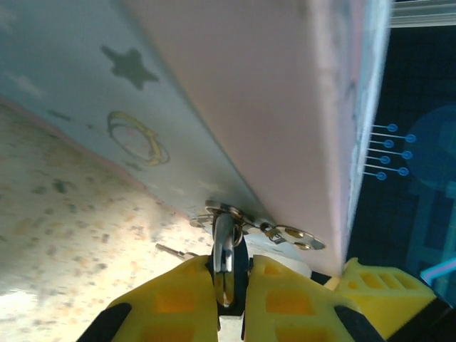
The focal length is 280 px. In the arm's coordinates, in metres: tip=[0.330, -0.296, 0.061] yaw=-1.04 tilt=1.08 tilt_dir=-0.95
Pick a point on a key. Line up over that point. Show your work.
Key: pixel (181, 254)
Spot straight below the gripper: (127, 230)
Gap right in the picture: about 0.032 m
Gap up in the picture: about -0.035 m
Picture right, in the arm's axes = (cos(yaw), sin(yaw)) = (cos(-1.04), sin(-1.04)) = (0.506, -0.862)
Picture up, in the arm's axes = (-sin(yaw), cos(yaw)) = (0.862, 0.506)
Move = gap right * picture right + gap up * picture up = 0.032 * (0.506, -0.862) + (-0.035) * (0.862, 0.506) = (-0.014, -0.045) m
New position = tip + move = (0.330, -0.296) + (-0.014, -0.045) = (0.316, -0.341) m
Distance to move = sqrt((-0.014)^2 + (-0.045)^2) = 0.047 m
Lined up before the move (within 0.02 m)? 0.047 >= 0.02, so no
